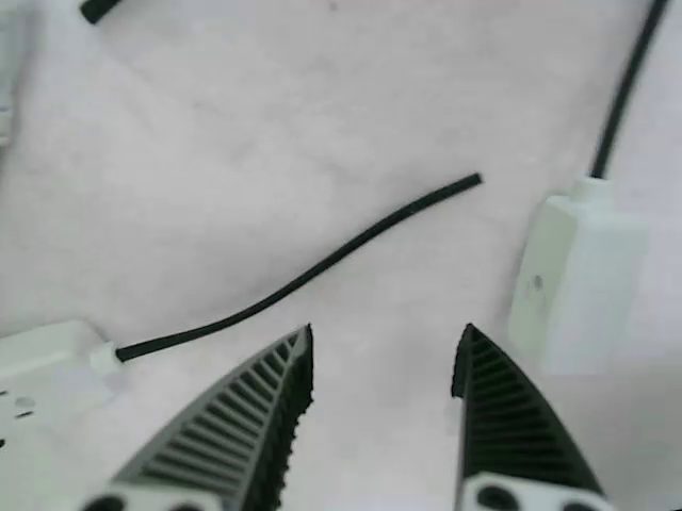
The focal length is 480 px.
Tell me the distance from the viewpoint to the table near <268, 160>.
4.9 inches
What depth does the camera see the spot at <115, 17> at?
4.0 inches
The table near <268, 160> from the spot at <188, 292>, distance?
2.1 inches
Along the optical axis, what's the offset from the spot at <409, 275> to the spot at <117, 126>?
-1.3 inches
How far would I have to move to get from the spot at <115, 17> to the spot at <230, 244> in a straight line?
2.5 inches
